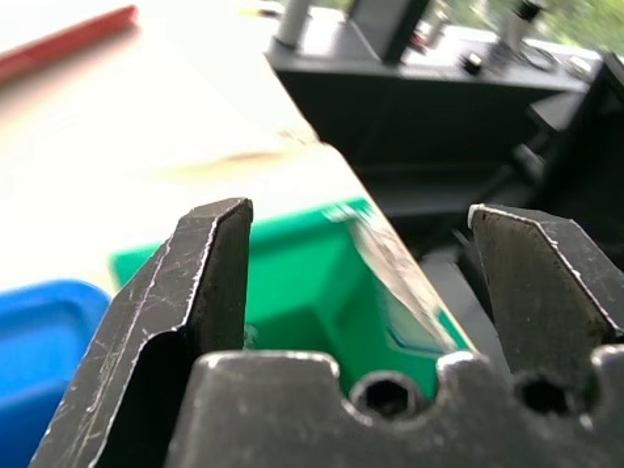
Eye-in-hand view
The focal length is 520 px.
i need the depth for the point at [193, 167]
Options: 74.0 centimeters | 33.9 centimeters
33.9 centimeters
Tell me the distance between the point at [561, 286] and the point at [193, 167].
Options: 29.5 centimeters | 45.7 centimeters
29.5 centimeters
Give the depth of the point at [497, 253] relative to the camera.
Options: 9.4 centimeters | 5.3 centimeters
9.4 centimeters
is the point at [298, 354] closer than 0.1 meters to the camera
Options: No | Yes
Yes
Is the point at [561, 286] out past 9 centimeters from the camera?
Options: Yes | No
No
